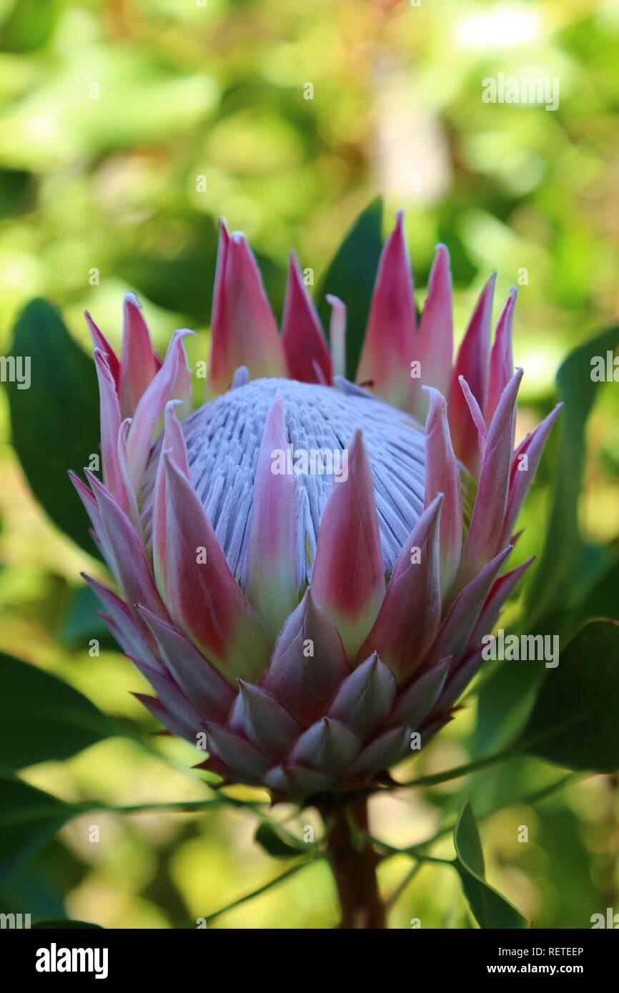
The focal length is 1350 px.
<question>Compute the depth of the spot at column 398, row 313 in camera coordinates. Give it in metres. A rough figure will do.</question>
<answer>Depth: 0.41 m.</answer>
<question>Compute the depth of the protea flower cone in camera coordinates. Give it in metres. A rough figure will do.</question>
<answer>Depth: 0.36 m.</answer>
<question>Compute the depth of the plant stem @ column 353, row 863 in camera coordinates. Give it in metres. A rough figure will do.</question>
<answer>Depth: 0.40 m.</answer>
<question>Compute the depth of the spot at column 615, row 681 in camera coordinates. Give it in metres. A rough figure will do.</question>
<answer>Depth: 0.39 m.</answer>
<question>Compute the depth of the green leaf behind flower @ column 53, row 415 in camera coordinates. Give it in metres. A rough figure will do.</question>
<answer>Depth: 0.45 m.</answer>
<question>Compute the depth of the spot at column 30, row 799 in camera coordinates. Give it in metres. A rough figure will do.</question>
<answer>Depth: 0.42 m.</answer>
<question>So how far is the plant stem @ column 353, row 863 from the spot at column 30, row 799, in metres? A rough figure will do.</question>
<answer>0.10 m or so.</answer>
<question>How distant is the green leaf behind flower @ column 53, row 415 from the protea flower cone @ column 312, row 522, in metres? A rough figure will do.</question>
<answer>It's about 0.14 m.</answer>
